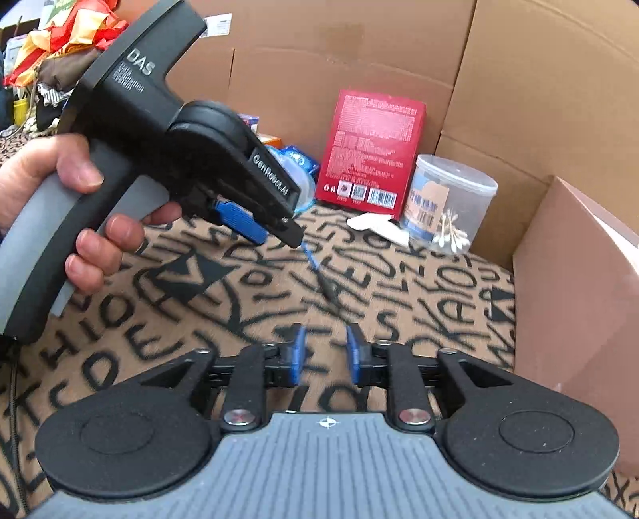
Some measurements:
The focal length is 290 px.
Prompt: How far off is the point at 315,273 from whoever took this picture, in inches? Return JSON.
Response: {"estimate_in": 9}

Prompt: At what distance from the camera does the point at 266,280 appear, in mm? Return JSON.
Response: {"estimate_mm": 212}

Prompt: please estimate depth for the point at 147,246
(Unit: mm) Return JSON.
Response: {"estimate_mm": 214}

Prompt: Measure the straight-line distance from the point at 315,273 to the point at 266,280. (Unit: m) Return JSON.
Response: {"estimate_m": 0.04}

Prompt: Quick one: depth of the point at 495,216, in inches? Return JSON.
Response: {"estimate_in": 13}

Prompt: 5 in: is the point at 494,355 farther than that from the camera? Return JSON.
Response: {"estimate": true}

